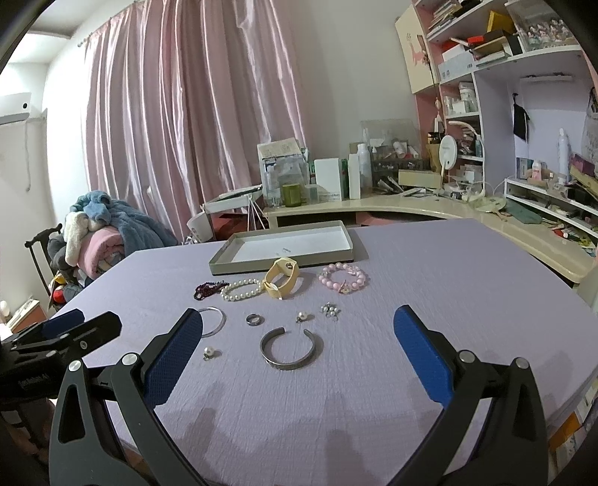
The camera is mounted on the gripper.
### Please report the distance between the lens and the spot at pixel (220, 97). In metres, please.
1.024 m.

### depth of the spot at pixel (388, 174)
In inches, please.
43.1 in.

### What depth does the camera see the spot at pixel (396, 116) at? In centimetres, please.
112.2 cm.

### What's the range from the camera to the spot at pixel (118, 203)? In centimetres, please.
109.1 cm.

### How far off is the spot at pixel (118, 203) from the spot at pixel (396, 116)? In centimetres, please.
176.1 cm.

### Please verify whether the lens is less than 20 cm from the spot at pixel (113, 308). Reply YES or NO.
NO.

